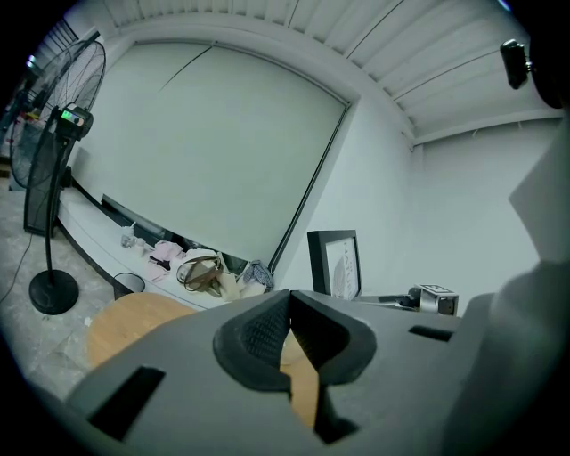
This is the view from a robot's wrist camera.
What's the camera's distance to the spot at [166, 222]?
Somewhere near 83.0 centimetres.

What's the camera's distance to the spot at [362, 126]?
Somewhere near 95.5 centimetres.

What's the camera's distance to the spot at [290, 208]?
Somewhere near 112.2 centimetres.

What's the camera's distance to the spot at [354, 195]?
Somewhere near 97.1 centimetres.

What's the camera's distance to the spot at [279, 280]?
Somewhere near 92.3 centimetres.

